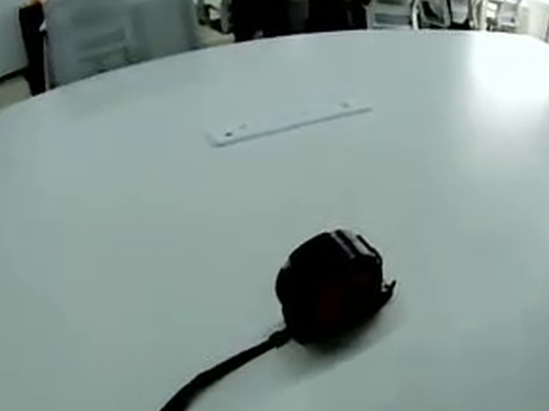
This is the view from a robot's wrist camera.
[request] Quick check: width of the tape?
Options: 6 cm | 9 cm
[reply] 9 cm
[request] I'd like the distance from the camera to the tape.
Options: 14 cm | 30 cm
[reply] 30 cm
